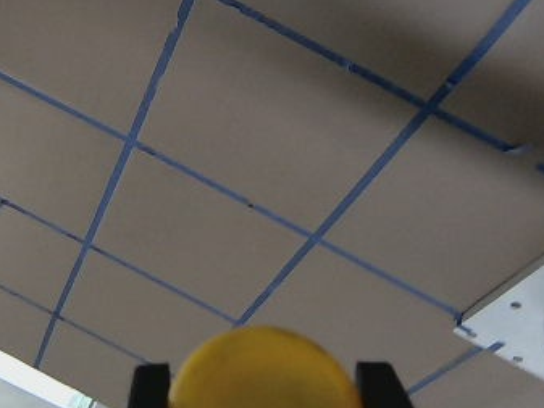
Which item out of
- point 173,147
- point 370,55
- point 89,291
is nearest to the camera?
point 370,55

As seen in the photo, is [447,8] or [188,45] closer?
[447,8]

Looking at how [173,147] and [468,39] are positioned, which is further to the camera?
[173,147]

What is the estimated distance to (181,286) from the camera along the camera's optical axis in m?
1.03

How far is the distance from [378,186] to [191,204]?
0.768ft

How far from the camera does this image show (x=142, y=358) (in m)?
1.23

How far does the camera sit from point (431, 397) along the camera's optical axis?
41.43 inches

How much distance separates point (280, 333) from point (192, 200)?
0.75 m

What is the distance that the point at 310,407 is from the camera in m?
0.14

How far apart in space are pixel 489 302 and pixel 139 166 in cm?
41.9

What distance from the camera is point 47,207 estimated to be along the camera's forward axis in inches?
38.87

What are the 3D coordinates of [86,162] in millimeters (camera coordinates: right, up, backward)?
(-224, 50, -892)

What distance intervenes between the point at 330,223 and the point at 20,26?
397 millimetres

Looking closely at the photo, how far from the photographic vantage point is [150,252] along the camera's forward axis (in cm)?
99.6

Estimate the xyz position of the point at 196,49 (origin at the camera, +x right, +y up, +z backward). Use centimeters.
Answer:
(-7.3, 14.9, -71.3)

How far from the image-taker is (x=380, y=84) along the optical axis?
68.6 centimetres

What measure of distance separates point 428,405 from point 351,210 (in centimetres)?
38.2

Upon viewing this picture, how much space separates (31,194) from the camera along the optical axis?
0.98 meters

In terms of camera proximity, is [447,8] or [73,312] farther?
[73,312]

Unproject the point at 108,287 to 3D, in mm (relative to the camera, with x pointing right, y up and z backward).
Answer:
(-238, -123, -1097)

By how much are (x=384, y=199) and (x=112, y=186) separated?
335mm

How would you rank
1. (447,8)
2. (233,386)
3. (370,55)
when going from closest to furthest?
(233,386), (447,8), (370,55)

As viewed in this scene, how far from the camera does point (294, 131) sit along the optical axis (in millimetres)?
759
